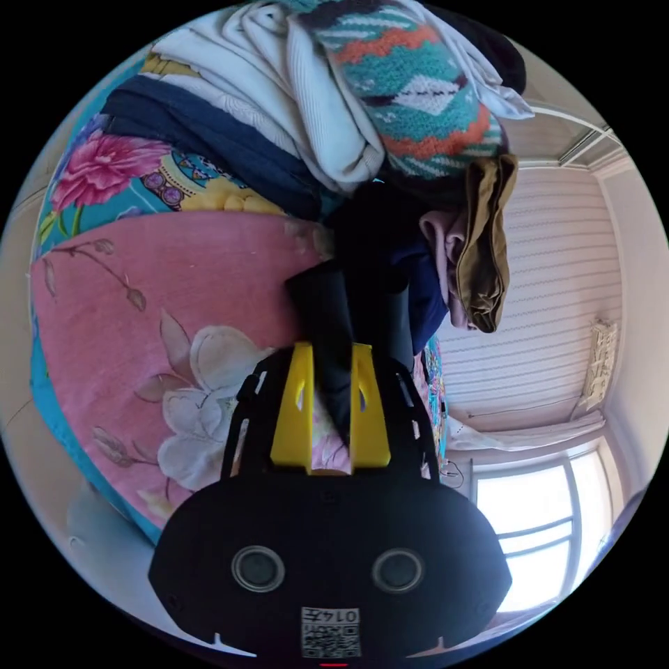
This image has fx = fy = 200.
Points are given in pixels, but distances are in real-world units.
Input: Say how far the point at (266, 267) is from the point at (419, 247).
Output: About 19.3 cm
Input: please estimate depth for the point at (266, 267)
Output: About 19.0 cm
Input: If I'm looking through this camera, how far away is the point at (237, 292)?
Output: About 16.0 cm
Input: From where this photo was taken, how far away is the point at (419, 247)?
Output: About 23.0 cm
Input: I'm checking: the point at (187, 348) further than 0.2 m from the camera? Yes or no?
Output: No
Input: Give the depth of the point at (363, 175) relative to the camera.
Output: About 22.1 cm
